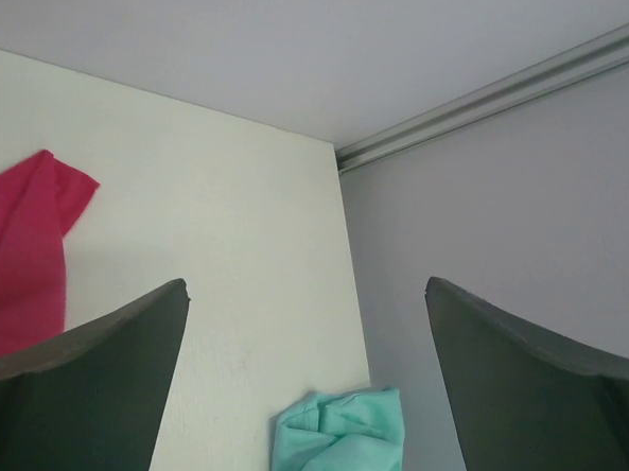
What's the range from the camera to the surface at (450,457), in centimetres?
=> 50.5
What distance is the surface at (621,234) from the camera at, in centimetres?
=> 40.6
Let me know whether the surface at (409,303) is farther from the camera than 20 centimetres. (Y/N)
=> Y
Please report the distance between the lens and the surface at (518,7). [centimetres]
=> 33.4
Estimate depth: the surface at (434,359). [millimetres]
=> 523
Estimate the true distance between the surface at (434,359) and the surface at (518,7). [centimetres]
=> 38.9
